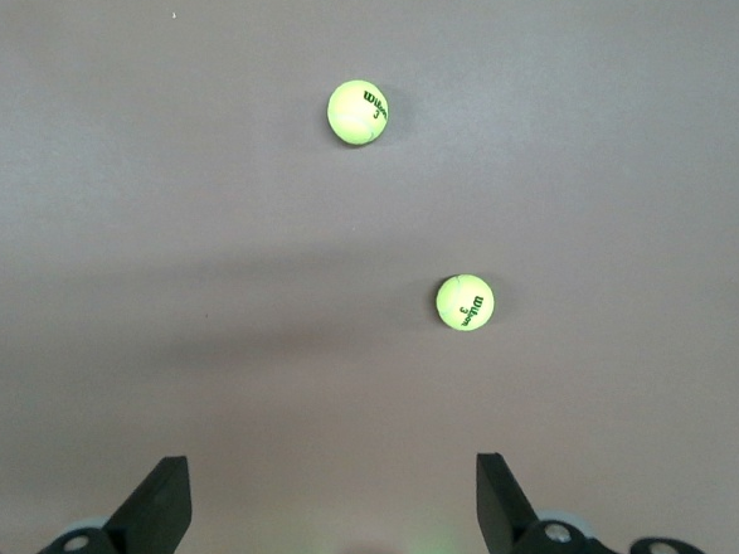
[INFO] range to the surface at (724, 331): 62.8 cm
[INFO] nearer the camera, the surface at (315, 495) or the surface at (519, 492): the surface at (519, 492)
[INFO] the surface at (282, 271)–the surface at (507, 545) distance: 53.2 cm
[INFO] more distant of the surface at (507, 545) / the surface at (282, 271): the surface at (282, 271)
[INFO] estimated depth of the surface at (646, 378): 64.3 cm
